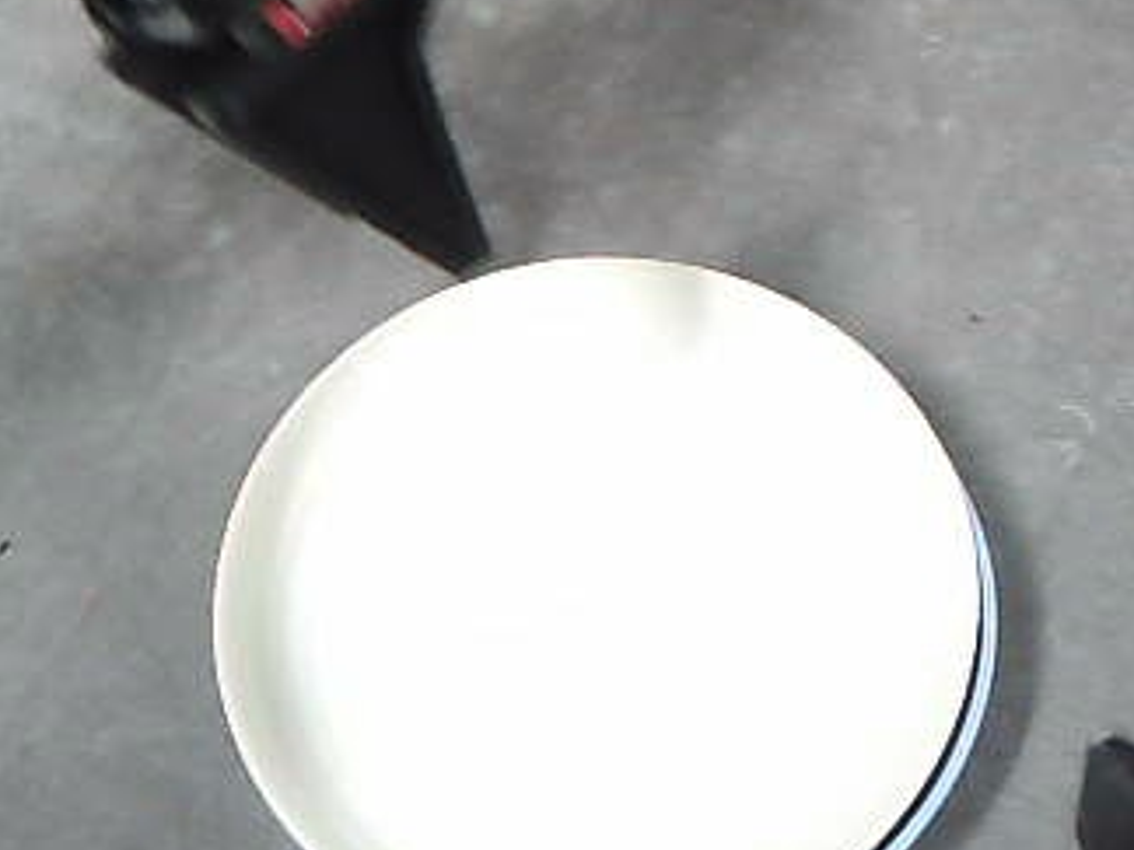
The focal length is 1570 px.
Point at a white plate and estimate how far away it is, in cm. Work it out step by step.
Position in the image: (600, 561)
Edge pixels: (215, 613), (978, 613)
Size in pixels = 978 - 215 = 763 px
Actual size ≈ 20.4 cm
Distance = focal length × actual size / size in pixels = 1570 × 20.4 / 763 = 42.0 cm
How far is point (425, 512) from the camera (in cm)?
46.4
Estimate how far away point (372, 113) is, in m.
0.362
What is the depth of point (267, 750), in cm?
41.7
